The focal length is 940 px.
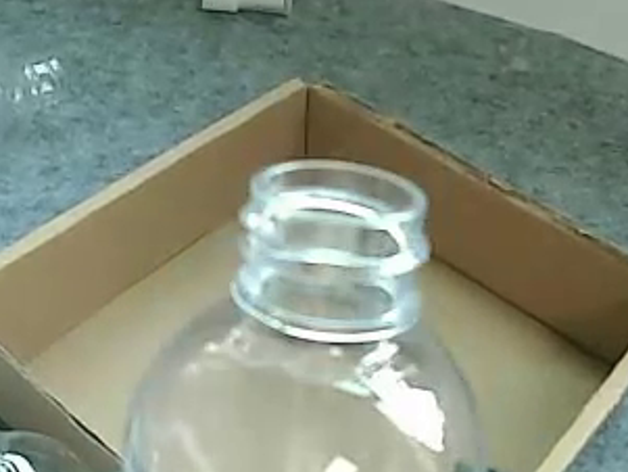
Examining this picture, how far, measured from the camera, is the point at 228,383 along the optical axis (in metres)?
0.11

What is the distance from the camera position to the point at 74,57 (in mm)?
405

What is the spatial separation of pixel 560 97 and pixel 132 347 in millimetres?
236

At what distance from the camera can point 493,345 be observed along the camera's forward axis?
1.021 ft

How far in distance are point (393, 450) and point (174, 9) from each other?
36.5cm

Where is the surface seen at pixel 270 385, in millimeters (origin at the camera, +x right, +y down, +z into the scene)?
(-5, 17, 109)

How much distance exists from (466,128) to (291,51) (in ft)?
0.29

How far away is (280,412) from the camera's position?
108 mm

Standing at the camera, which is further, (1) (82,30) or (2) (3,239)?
(1) (82,30)

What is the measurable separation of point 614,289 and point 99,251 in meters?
0.16

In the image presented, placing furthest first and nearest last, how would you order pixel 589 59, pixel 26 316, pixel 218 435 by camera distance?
1. pixel 589 59
2. pixel 26 316
3. pixel 218 435

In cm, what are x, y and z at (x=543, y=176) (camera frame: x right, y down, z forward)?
(9.3, -2.4, 38.5)

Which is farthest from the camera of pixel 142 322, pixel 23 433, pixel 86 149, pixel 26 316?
pixel 86 149

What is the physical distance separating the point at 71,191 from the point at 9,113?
0.04 metres

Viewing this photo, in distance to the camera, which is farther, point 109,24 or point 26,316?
point 109,24

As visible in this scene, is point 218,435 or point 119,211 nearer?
point 218,435

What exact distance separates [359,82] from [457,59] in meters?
0.05

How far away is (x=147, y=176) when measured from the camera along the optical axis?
0.29 meters

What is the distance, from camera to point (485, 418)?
289mm

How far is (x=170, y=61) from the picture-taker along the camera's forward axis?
411 mm

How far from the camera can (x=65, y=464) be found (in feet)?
0.76

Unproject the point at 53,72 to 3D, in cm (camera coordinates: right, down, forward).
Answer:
(-10.7, -6.7, 39.5)

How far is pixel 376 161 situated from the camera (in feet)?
1.09
